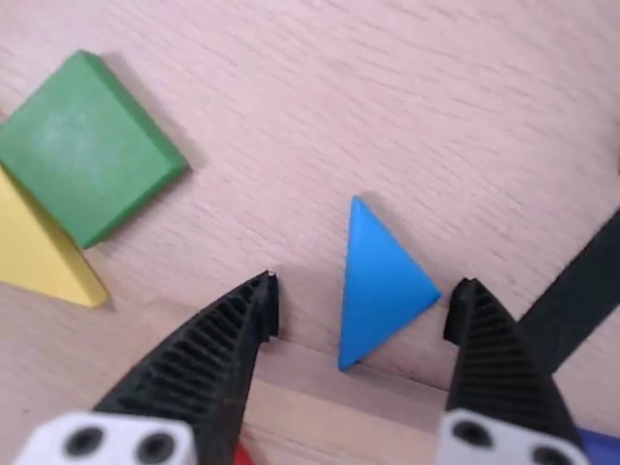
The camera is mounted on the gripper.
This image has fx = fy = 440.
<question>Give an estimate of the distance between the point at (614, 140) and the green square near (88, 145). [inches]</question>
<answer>Approximately 5.1 inches.</answer>
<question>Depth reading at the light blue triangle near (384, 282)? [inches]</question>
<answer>It's roughly 4.6 inches from the lens.</answer>
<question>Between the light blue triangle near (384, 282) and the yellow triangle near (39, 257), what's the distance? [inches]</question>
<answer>It comes to 3.6 inches.</answer>
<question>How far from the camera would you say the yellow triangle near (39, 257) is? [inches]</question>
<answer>Depth: 4.7 inches.</answer>
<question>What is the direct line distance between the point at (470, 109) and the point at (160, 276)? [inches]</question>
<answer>Close to 3.7 inches.</answer>
